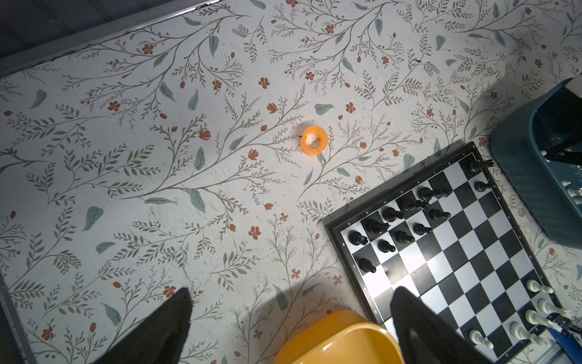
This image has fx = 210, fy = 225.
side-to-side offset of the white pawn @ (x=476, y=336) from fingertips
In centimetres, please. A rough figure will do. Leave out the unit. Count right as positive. +26
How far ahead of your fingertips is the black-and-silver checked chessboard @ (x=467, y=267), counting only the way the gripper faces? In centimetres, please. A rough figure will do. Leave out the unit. 16
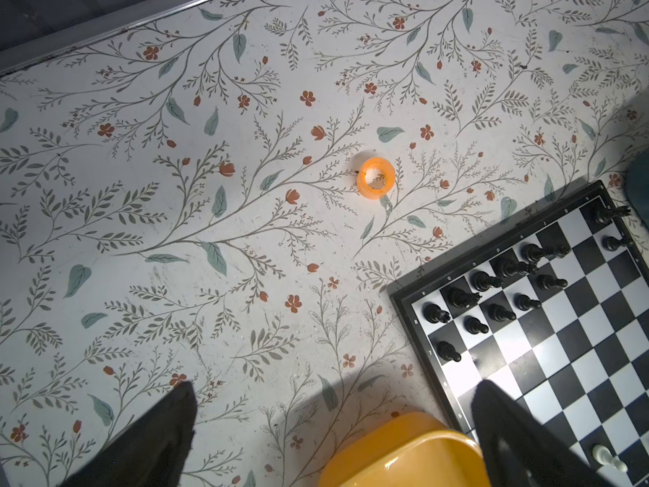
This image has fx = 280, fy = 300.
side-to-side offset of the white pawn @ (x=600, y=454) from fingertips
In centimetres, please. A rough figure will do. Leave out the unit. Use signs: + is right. +27
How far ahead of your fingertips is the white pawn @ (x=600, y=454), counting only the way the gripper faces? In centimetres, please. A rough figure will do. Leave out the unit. 10
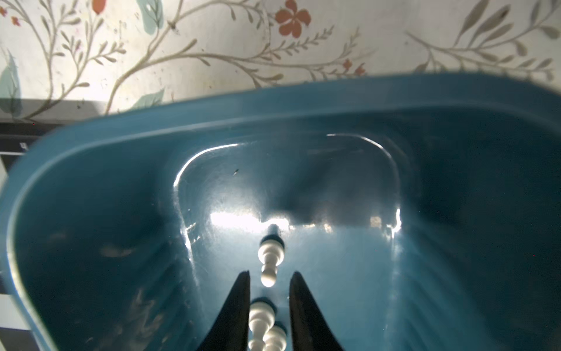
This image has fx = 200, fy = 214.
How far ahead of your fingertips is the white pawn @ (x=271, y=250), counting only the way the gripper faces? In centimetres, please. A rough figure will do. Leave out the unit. 2
